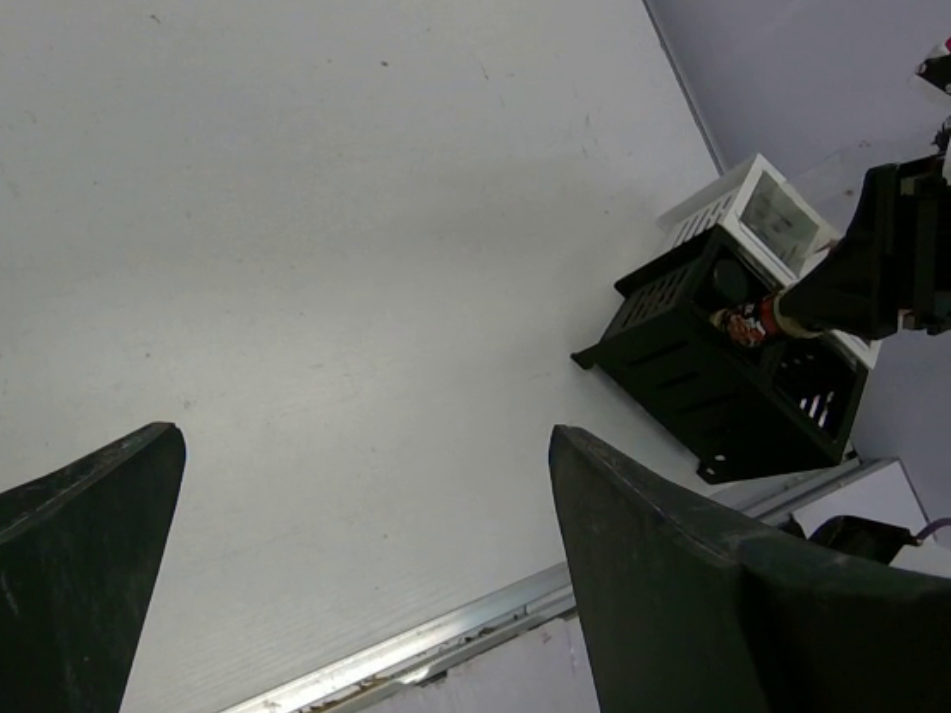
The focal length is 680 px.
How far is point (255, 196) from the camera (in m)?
0.55
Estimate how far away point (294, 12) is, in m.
0.61
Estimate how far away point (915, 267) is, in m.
0.38
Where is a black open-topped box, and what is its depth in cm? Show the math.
Position in the image: (766, 411)
Opposite edges: (629, 275), (825, 466)
Apparent size = √((825 - 629)² + (466 - 275)²) = 274 px
Real size ≈ 23.2 cm
Distance from the camera = focal length × real size / apparent size = 680 × 23.2 / 274 = 57.6 cm
